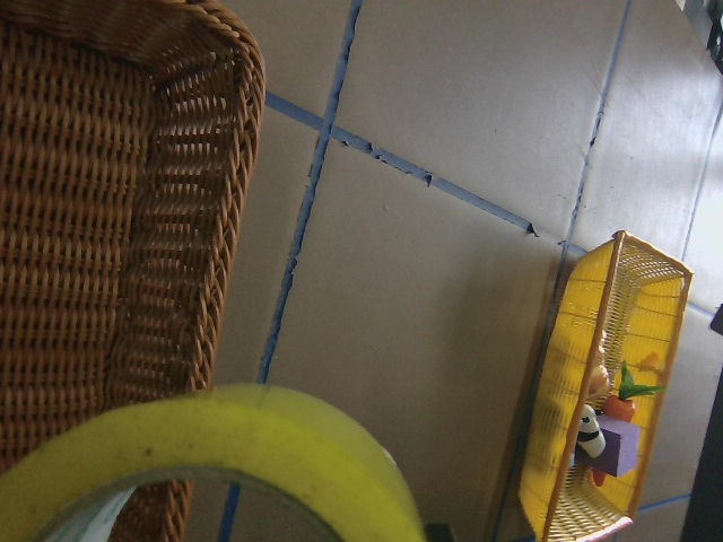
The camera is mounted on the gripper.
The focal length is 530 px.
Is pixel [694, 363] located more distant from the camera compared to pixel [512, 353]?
Yes
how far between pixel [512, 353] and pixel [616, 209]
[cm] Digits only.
28.6
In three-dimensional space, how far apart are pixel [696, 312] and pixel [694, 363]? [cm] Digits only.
11.8
